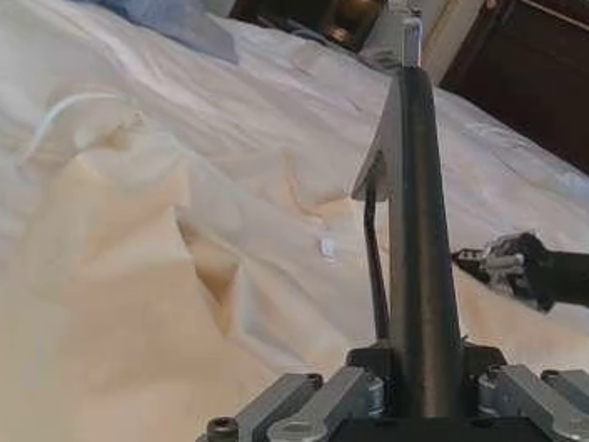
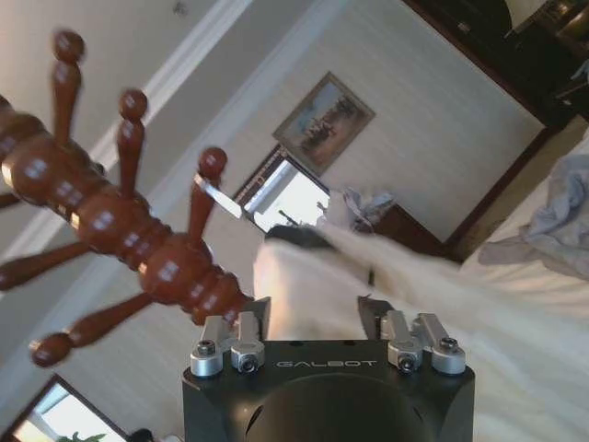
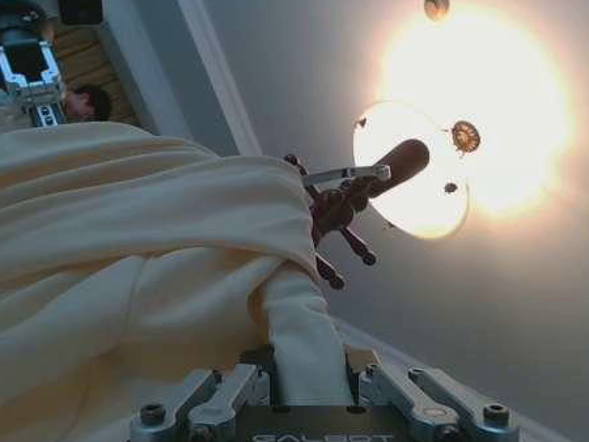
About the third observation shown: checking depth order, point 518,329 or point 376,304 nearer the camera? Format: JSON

{"estimate": "point 518,329"}

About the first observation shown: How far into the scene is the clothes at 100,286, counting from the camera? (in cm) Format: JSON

{"estimate_cm": 34.2}

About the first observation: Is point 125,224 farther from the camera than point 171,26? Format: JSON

{"estimate": false}

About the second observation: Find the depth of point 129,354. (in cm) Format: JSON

{"estimate_cm": 338.5}

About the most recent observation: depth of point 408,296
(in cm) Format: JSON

{"estimate_cm": 303.8}

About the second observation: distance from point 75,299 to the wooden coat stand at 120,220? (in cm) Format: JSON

{"estimate_cm": 356.1}

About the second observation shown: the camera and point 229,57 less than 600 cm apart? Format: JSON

{"estimate": true}

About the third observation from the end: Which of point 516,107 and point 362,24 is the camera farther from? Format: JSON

{"estimate": "point 362,24"}

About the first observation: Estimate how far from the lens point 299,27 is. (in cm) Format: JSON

{"estimate_cm": 267.4}

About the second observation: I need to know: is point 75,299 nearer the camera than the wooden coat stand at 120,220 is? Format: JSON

{"estimate": false}

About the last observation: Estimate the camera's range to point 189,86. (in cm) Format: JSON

{"estimate_cm": 387.4}

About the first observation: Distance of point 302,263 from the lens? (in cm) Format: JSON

{"estimate_cm": 52.1}

